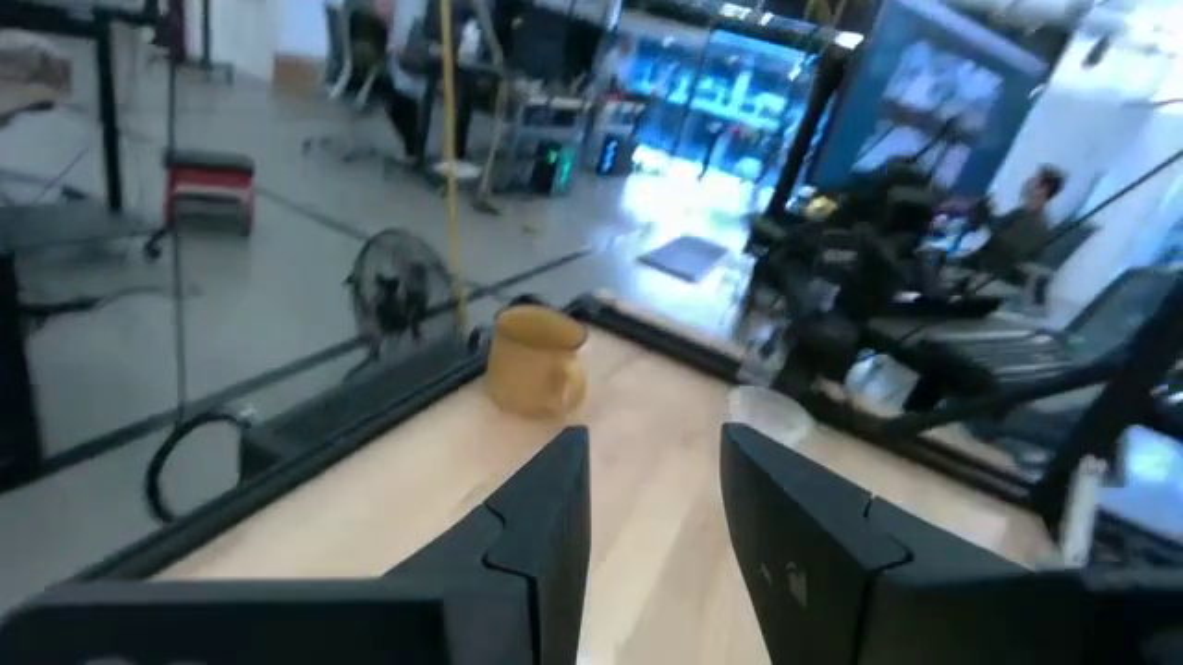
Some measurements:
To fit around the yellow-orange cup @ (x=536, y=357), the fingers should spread 111 mm.
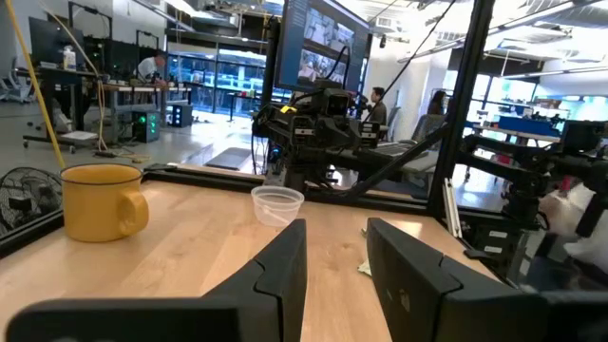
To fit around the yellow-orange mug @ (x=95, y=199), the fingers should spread 114 mm.
